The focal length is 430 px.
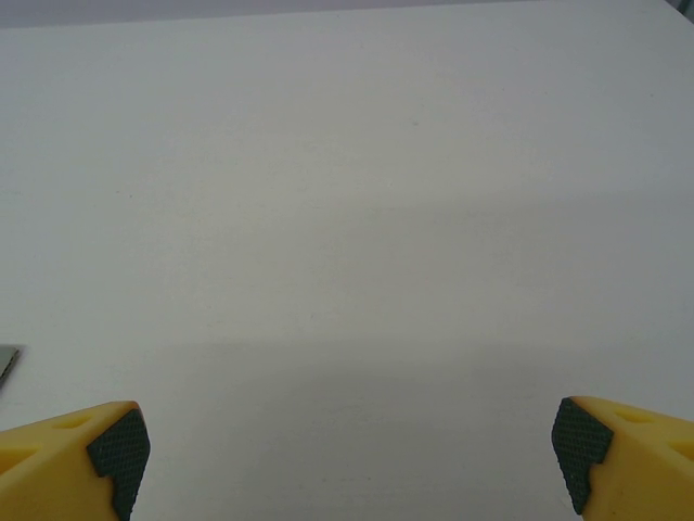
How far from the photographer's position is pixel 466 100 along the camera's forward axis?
0.272 m

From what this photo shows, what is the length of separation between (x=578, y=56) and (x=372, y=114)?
0.541 feet

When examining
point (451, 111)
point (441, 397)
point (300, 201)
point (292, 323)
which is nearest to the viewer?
point (441, 397)

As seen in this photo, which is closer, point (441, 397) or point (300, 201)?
point (441, 397)

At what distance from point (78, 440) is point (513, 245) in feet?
0.580

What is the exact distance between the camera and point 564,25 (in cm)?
33.6

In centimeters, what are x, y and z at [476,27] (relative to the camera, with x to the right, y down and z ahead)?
(10.3, -18.7, 34.0)

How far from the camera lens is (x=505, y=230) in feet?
0.658

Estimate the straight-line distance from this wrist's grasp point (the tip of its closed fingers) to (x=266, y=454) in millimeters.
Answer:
64

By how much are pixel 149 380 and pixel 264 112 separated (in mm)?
182

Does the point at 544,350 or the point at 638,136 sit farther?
the point at 638,136

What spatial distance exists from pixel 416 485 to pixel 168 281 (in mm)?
132

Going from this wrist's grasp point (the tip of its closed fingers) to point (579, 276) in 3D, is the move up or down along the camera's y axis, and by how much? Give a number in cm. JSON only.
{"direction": "up", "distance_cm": 2.8}

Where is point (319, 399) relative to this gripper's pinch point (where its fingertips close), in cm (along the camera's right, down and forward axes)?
(-1.2, 1.5, 5.9)

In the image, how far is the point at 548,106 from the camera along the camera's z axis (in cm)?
26.5

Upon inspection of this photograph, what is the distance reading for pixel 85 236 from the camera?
209 millimetres

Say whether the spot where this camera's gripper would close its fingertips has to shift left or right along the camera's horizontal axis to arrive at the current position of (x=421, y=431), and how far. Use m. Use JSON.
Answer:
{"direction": "right", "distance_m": 0.024}

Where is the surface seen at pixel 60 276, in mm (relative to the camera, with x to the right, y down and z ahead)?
(-133, 8, 193)

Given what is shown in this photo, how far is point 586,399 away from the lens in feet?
0.282

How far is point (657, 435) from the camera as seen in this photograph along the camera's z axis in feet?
0.234

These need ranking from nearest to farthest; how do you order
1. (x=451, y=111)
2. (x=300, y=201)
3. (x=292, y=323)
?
(x=292, y=323), (x=300, y=201), (x=451, y=111)

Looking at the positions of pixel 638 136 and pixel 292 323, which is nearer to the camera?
pixel 292 323

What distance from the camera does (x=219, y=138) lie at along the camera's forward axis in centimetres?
25.6

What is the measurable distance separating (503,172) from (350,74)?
0.452 feet

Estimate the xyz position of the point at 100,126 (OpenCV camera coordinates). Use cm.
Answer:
(-16.0, -8.5, 26.9)

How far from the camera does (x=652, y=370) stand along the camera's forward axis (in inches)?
6.07

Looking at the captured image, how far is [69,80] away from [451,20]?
30.2 centimetres
